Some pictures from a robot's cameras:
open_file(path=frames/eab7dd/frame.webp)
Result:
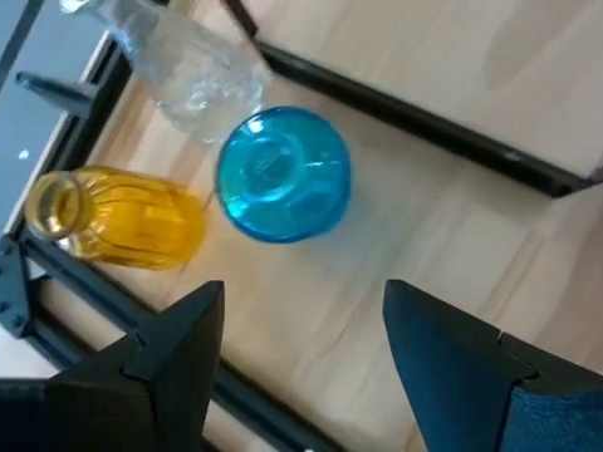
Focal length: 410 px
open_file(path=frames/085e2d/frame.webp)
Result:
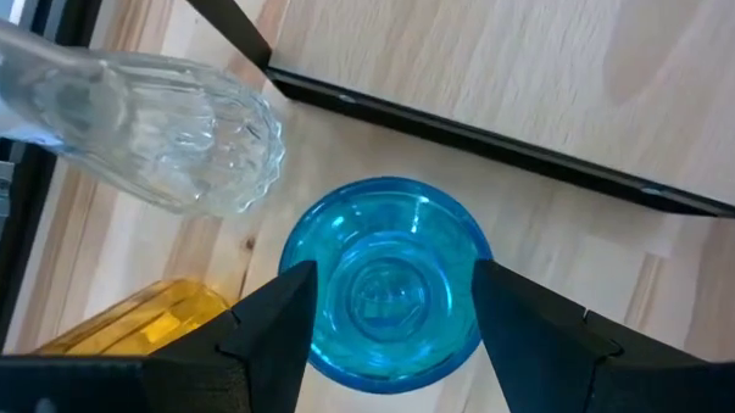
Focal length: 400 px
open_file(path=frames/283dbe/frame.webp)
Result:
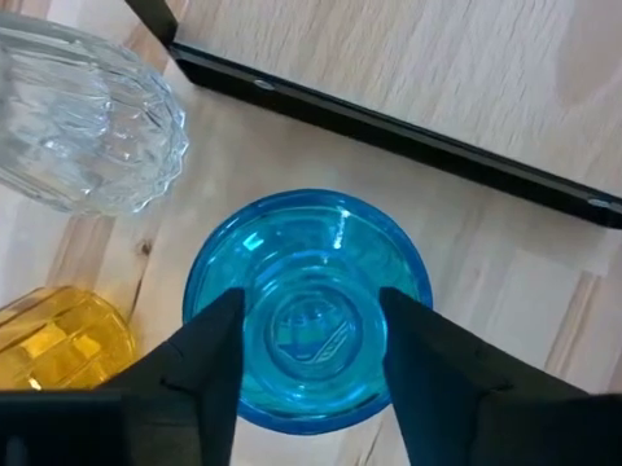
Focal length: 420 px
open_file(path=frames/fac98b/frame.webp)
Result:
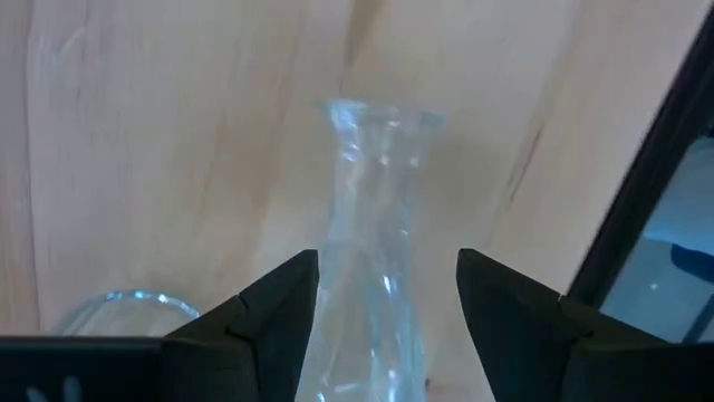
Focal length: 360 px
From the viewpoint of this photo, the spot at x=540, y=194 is 15 cm away.
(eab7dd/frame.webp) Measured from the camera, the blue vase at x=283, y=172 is 19 cm away.
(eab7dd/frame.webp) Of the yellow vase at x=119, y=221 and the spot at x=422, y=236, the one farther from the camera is the spot at x=422, y=236.
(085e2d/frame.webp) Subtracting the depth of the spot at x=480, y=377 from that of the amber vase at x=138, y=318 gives -5 cm.
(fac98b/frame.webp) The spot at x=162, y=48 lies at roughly 11 cm from the camera.
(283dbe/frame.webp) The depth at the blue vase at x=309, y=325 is 10 cm.
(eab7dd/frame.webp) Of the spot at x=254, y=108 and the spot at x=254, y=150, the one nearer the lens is the spot at x=254, y=150.
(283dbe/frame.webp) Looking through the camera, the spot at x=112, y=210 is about 16 cm away.
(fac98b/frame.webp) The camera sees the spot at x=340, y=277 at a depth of 14 cm.
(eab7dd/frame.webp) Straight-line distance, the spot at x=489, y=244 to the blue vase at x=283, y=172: 14 cm.
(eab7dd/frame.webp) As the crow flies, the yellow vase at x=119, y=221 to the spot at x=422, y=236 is 18 cm.
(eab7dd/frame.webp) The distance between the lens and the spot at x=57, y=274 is 30 cm.
